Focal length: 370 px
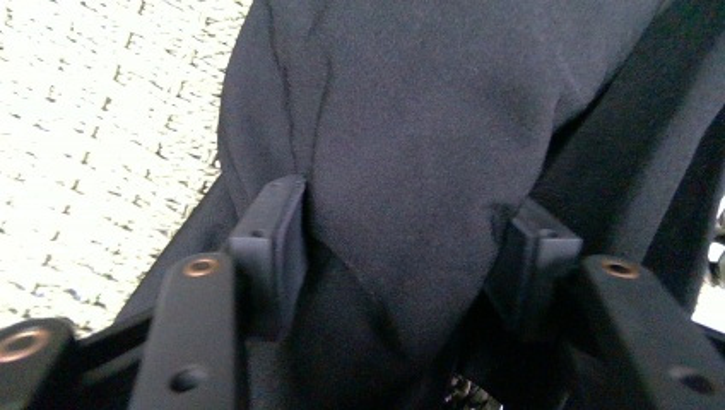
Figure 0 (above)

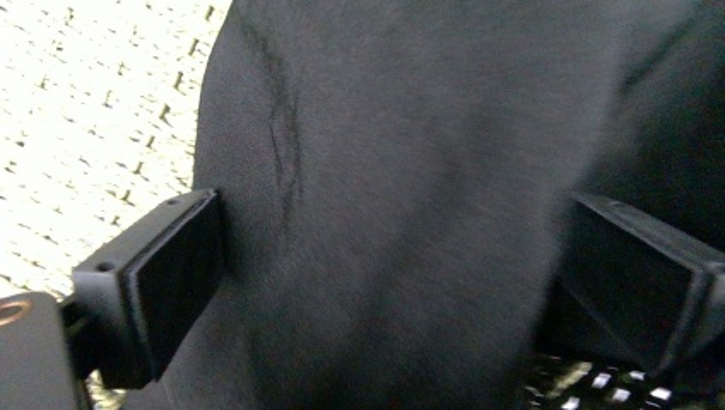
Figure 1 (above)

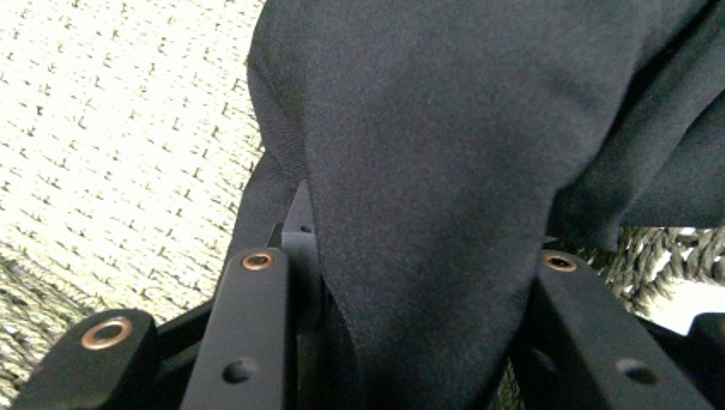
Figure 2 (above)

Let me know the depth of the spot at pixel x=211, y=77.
Maybe 7.3 in.
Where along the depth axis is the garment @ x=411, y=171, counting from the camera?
Roughly 2.8 in from the viewpoint.
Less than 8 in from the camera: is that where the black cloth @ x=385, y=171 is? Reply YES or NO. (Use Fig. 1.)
YES.
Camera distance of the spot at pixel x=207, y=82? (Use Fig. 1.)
Around 4.8 in.
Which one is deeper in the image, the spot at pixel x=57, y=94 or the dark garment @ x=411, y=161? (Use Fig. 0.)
The more distant is the spot at pixel x=57, y=94.
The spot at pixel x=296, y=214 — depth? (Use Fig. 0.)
It's roughly 3.8 in from the lens.
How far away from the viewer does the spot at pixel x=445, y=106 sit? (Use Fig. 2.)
Roughly 2.7 in from the viewpoint.
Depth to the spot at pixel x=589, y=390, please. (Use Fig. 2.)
Close to 2.0 in.
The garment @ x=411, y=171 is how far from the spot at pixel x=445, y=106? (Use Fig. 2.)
0.5 in or so.
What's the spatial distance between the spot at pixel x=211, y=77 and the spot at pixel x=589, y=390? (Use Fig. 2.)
It comes to 7.7 in.
